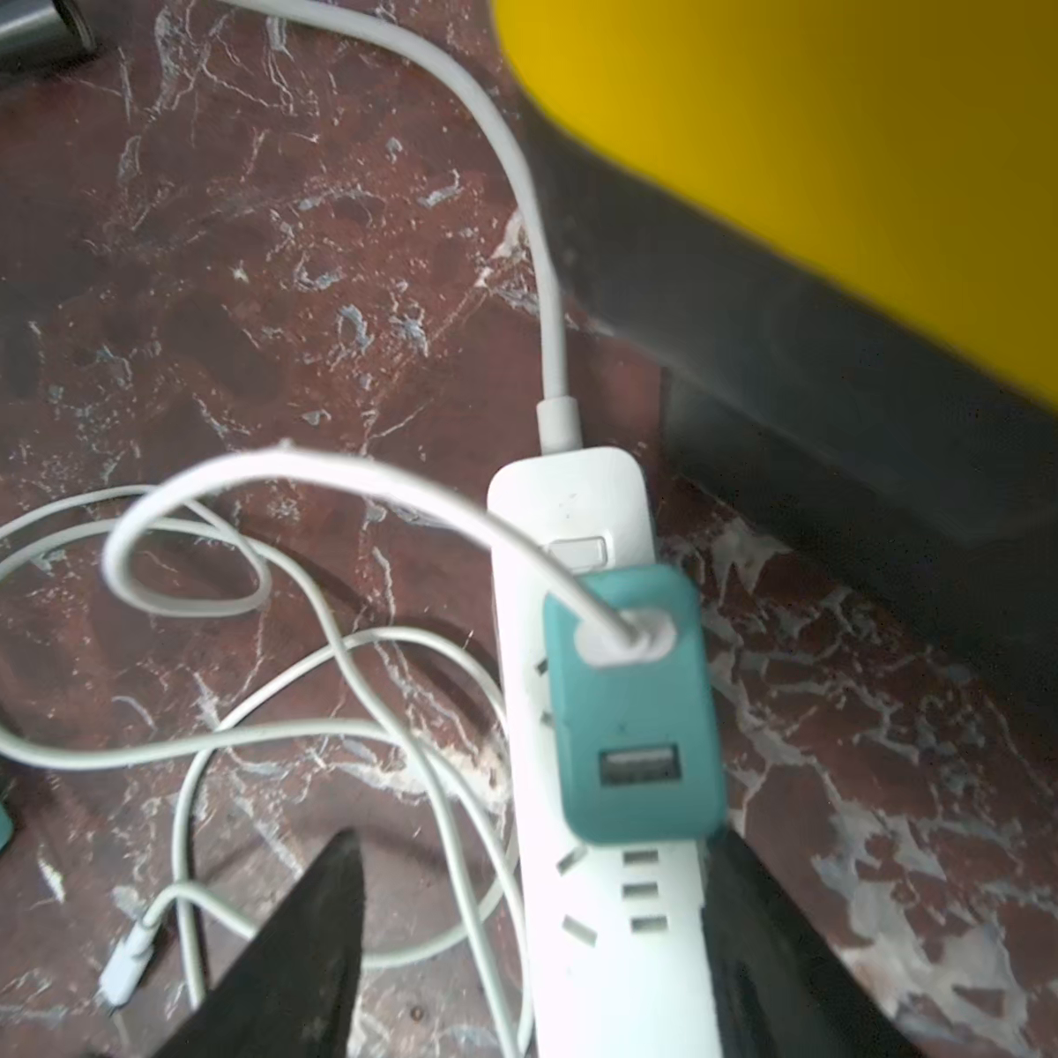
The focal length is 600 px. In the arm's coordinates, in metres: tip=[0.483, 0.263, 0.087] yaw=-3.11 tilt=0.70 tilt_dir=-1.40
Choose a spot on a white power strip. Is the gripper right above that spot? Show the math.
White power strip: pixel (600, 915)
Spot straight below the gripper: (554, 801)
Gap right in the picture: about 0.010 m
Gap up in the picture: about -0.021 m
Picture right, in the arm's axes = (cos(yaw), sin(yaw)) = (cos(-3.11), sin(-3.11)) = (-1.000, -0.032)
Picture up, in the arm's axes = (-sin(yaw), cos(yaw)) = (0.032, -1.000)
Move = gap right * picture right + gap up * picture up = 0.010 * (-1.000, -0.032) + (-0.021) * (0.032, -1.000) = (-0.011, 0.021) m
New position = tip + move = (0.483, 0.263) + (-0.011, 0.021) = (0.472, 0.284) m
Length of the move = sqrt((-0.011)^2 + 0.021^2) = 0.024 m
Lined up (within 0.02 m)? 0.024 >= 0.02, so no
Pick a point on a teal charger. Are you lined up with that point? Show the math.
Teal charger: pixel (634, 715)
Spot straight below the gripper: (554, 801)
Gap right in the picture: about 0.016 m
Gap up in the picture: about 0.022 m
Picture right, in the arm's axes = (cos(yaw), sin(yaw)) = (cos(-3.11), sin(-3.11)) = (-1.000, -0.032)
Picture up, in the arm's axes = (-sin(yaw), cos(yaw)) = (0.032, -1.000)
Move = gap right * picture right + gap up * picture up = 0.016 * (-1.000, -0.032) + 0.022 * (0.032, -1.000) = (-0.015, -0.023) m
New position = tip + move = (0.483, 0.263) + (-0.015, -0.023) = (0.468, 0.240) m
Length of the move = sqrt((-0.015)^2 + (-0.023)^2) = 0.027 m
Lined up (within 0.02 m)? 0.027 >= 0.02, so no
